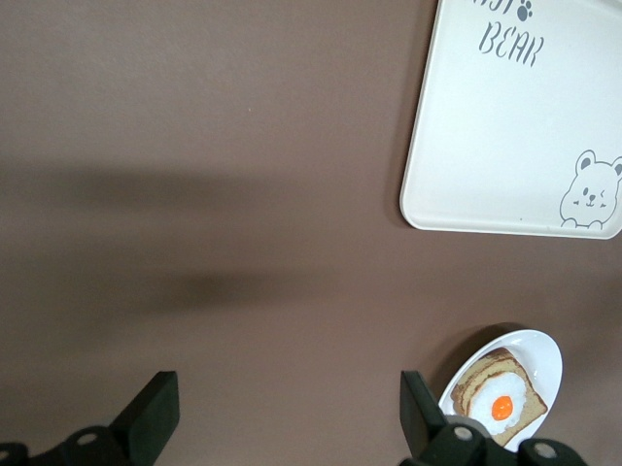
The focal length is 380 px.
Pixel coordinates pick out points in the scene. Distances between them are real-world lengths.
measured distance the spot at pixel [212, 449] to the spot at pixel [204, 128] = 31 centimetres
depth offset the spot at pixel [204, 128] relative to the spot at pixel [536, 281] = -21 centimetres
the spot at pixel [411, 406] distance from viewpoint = 13 centimetres
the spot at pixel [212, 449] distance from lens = 38 centimetres
